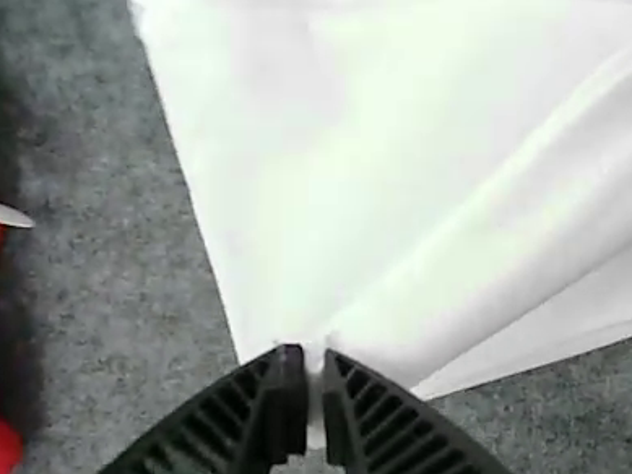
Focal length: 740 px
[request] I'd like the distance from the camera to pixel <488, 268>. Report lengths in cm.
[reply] Maybe 14.8 centimetres.
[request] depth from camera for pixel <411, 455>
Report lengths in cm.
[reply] 10.0 centimetres, roughly.
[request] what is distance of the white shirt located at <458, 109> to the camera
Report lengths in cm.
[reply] Close to 15.8 centimetres.
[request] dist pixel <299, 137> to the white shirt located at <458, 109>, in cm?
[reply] Somewhere around 3.5 centimetres.
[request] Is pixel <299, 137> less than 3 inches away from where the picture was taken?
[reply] No
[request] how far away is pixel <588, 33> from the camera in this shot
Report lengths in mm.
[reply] 152 millimetres.
